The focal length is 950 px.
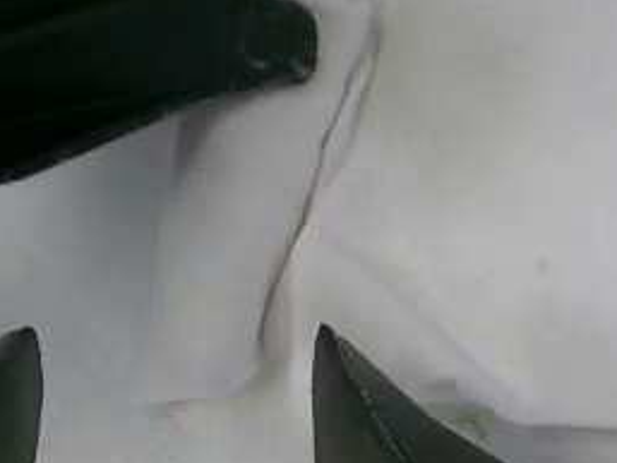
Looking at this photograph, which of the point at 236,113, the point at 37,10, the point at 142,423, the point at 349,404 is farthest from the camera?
the point at 142,423

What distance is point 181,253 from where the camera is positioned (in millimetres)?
220

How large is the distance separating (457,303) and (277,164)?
0.159 feet

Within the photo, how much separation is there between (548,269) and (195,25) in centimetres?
8.3

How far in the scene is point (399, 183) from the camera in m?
0.201

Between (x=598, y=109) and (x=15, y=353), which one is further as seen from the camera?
(x=598, y=109)

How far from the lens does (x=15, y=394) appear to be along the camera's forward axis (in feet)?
0.414

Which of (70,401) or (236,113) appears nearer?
(236,113)

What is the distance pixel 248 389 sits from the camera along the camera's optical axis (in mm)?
219

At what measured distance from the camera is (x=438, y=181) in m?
0.198

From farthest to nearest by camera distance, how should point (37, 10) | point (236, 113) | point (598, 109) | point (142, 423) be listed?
1. point (142, 423)
2. point (236, 113)
3. point (598, 109)
4. point (37, 10)

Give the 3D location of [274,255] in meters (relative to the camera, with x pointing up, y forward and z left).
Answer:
(-0.005, 0.213, 0.008)

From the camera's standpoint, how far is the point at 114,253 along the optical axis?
23.3 centimetres

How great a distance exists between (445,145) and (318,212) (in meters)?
0.032

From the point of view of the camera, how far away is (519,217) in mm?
191

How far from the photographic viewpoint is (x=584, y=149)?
0.186m

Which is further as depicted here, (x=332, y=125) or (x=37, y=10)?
(x=332, y=125)

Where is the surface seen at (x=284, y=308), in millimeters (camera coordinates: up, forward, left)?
(-17, 214, 6)

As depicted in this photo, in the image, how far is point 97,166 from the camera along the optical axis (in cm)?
23.4

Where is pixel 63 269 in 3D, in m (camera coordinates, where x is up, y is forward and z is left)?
(-0.010, 0.240, 0.064)

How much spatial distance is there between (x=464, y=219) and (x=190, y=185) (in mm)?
61

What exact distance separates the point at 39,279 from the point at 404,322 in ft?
0.328

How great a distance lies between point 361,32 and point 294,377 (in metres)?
0.077
